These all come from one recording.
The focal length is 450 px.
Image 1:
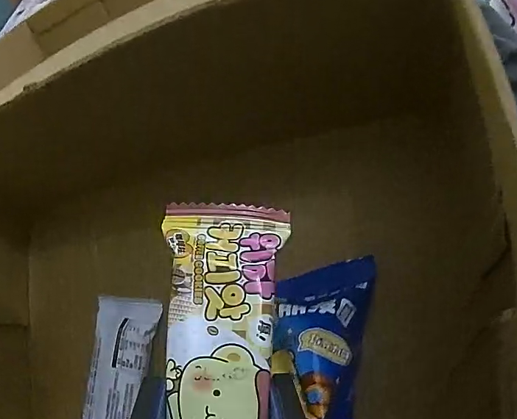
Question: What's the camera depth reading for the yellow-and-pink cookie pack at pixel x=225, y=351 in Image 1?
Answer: 113 mm

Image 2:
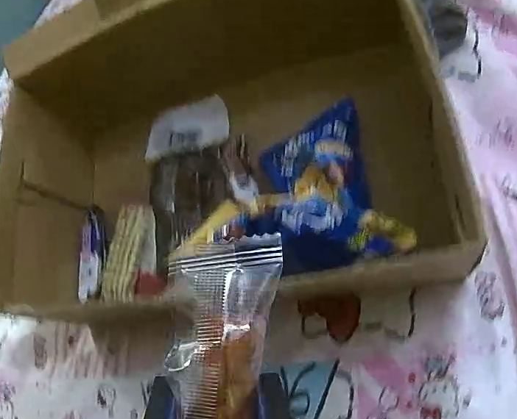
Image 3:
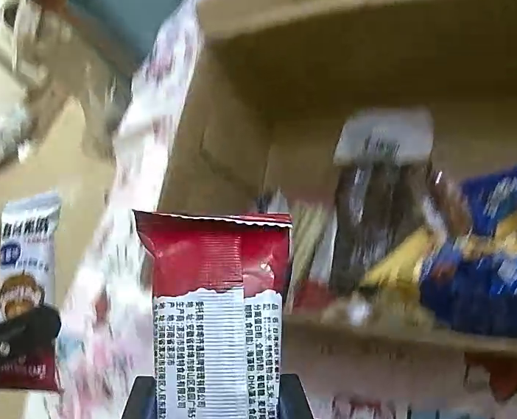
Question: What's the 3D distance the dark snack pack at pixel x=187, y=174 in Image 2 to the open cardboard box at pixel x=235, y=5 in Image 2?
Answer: 120 mm

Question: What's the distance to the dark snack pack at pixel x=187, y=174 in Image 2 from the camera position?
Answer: 310 mm

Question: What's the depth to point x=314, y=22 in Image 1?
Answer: 141 mm

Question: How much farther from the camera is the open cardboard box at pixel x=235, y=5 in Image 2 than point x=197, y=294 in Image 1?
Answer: 148 mm

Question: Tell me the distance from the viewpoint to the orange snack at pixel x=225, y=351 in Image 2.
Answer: 110 mm

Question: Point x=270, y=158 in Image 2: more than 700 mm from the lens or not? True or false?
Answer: false

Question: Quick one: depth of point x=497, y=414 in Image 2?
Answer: 191 mm

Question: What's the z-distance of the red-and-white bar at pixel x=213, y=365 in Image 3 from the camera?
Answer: 108 mm

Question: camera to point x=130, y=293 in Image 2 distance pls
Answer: 313 mm

